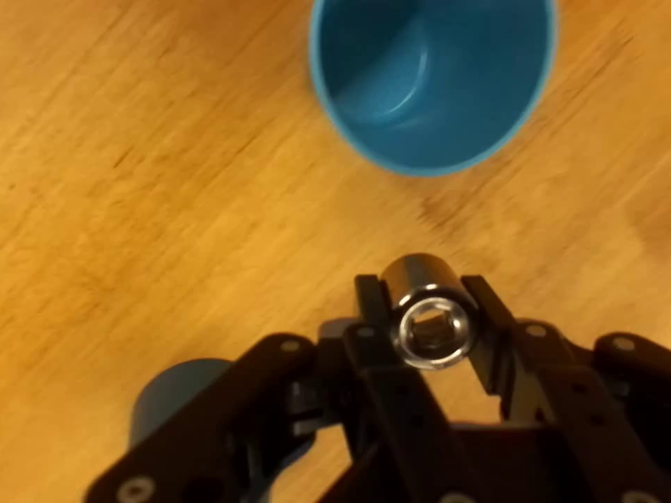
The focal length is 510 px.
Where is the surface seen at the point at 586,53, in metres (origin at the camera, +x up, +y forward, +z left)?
(0.094, 0.243, -0.118)

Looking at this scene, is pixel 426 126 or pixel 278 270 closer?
pixel 426 126

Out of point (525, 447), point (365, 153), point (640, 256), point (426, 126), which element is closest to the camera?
point (525, 447)

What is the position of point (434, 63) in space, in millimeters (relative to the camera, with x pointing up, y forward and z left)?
(82, 222, -43)

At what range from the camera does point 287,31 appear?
0.716ft

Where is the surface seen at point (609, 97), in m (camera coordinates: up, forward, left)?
(0.076, 0.251, -0.134)

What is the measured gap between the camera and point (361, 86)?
0.225 meters

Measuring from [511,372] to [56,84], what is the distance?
8.00 inches

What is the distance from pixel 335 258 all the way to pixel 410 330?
115mm

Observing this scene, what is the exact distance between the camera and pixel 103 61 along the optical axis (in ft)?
0.690

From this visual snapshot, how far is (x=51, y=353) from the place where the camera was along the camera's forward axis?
244mm

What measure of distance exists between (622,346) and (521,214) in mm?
152

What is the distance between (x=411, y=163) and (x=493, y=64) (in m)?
0.052

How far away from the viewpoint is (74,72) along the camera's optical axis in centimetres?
21.0

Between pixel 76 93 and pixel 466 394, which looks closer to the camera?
pixel 76 93

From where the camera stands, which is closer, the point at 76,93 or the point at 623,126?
the point at 76,93

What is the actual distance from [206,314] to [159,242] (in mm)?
42

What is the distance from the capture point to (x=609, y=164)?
26.3 centimetres

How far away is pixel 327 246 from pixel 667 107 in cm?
18.5

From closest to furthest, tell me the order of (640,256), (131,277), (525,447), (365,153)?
(525,447) < (365,153) < (131,277) < (640,256)

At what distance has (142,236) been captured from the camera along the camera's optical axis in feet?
0.769

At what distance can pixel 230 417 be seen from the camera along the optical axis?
0.094 metres

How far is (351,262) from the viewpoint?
0.255 metres
